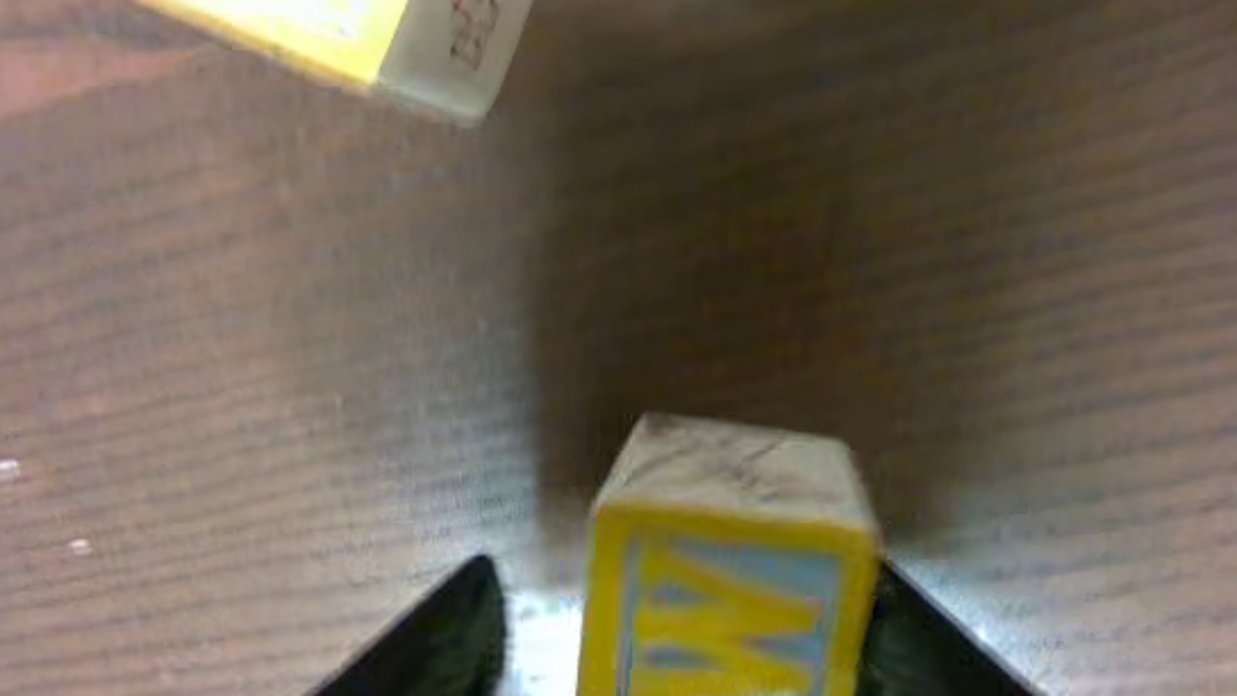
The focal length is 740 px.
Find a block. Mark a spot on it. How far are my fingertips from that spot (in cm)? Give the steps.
Where the fingertips would meet: at (660, 618), depth ~ 9.5 cm
Block: at (737, 535), depth ~ 7.8 cm
Forward = object depth - fingertip depth = 7.8 - 9.5 = -1.7 cm
Right of the fingertips ~ 0.8 cm
Down from the fingertips ~ -1.5 cm
Straight-line distance = sqrt(forward**2 + right**2 + down**2) = sqrt((-1.7)**2 + 0.8**2 + (-1.5)**2) = 2.4 cm
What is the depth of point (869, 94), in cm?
9.6
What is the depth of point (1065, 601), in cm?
10.4
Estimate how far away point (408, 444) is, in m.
0.11
